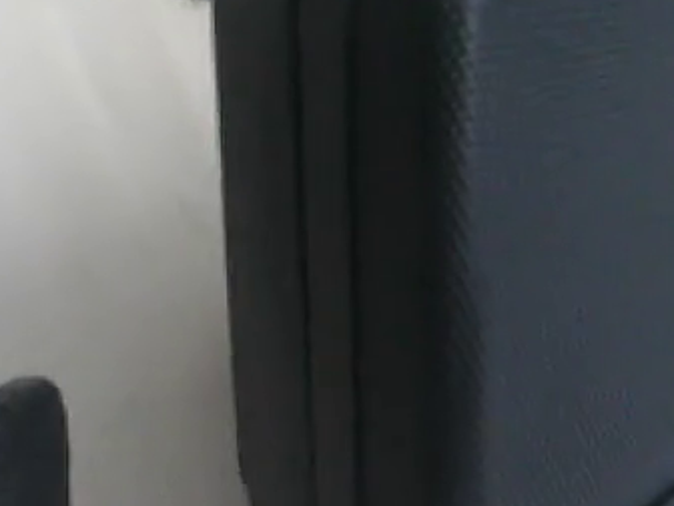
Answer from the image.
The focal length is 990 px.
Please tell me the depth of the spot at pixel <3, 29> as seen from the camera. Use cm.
26.0 centimetres
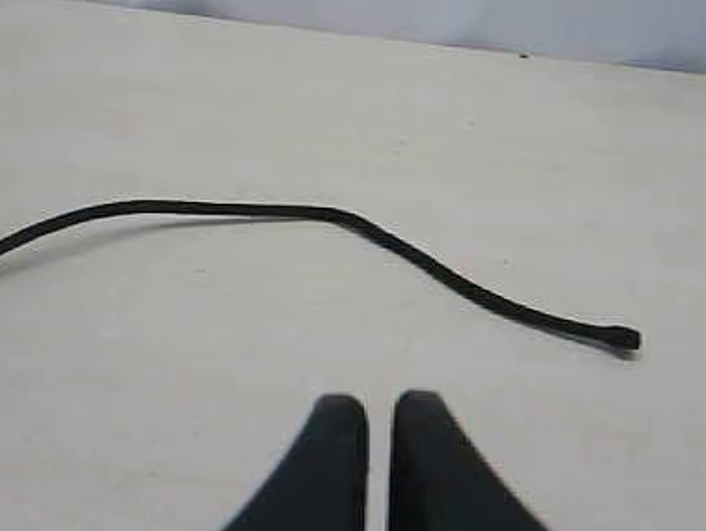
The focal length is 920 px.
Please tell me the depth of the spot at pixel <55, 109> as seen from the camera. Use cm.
55.1 centimetres
